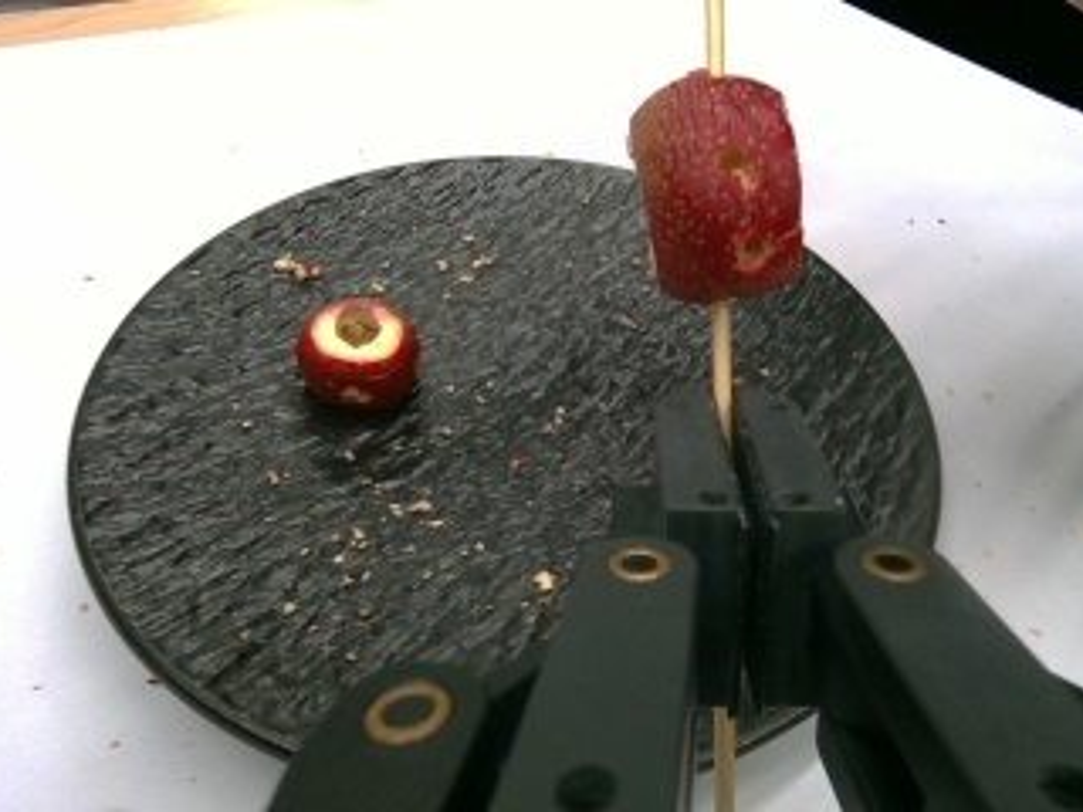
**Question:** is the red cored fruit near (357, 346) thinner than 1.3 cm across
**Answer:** no

